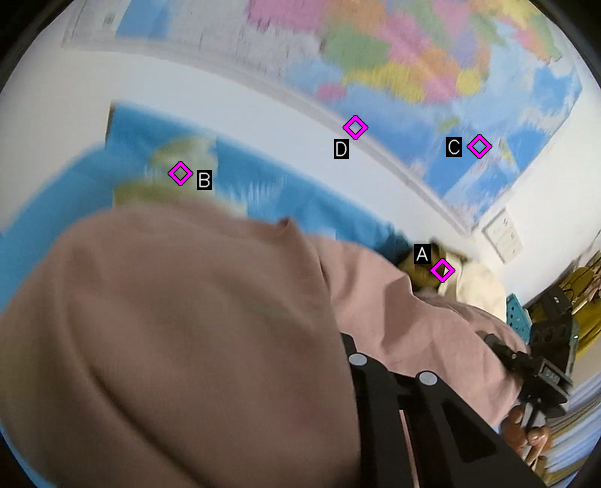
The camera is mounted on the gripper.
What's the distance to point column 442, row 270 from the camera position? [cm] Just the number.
32.5

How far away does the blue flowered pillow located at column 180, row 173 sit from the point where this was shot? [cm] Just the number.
28.9

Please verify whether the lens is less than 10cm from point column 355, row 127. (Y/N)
N

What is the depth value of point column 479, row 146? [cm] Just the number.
28.0

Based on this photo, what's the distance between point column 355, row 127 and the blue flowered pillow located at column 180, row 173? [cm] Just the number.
25.8

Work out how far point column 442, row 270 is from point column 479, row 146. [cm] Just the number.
23.6

